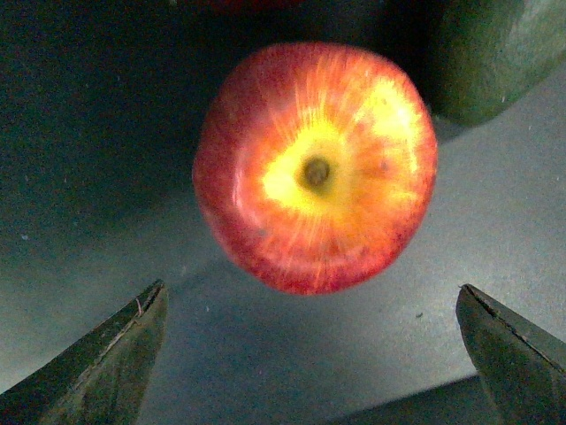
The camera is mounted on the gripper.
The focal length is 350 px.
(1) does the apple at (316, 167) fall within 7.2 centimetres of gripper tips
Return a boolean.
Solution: true
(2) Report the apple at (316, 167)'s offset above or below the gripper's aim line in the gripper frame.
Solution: up 3.4 centimetres
